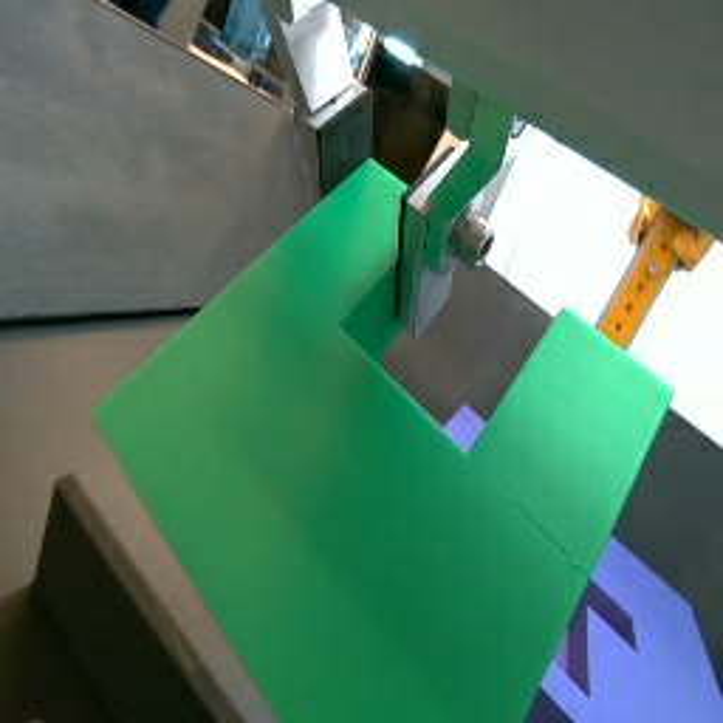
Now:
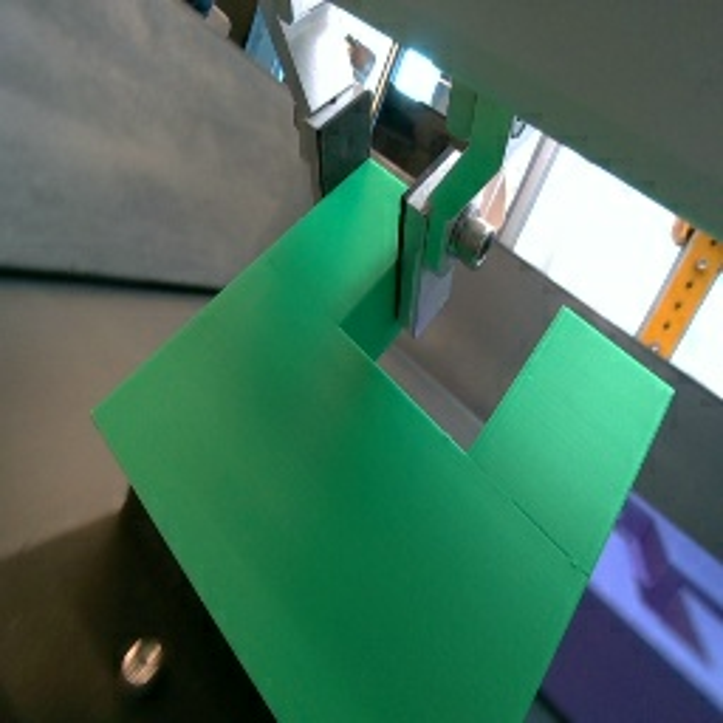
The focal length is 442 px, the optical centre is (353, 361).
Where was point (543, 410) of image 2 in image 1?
moved
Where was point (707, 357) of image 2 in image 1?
[656, 358]
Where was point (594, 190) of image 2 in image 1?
[555, 188]
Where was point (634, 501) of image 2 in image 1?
hidden
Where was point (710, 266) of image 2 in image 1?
[659, 270]
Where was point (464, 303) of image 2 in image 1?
hidden
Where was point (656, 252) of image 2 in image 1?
[614, 252]
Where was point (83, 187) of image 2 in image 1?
[18, 230]
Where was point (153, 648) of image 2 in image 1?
out of view
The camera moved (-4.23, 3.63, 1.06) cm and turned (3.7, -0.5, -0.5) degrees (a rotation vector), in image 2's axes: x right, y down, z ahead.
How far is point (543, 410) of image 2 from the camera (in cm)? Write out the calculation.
Same point in image 1: it moved, so can't triangulate
Depth ~ 10.6 cm
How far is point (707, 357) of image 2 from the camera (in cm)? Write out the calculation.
Same point in image 1: (656, 358)
Lens distortion: small
With the camera's turn undone = (656, 358) rotated by (-3.7, 0.5, 0.5) degrees = (662, 389)
Shift in x = 662 - 707 = -45 px
Pixels from centre = 662 - 353 = 309 px
Depth = (focal length * move right - pixels from centre * move ahead) / shift = (442 * (-4.23) - 309 * 1.06) / (-45) = (-1869.66 - 327.54) / (-45) = -2197.2 / (-45) = 48.8 cm
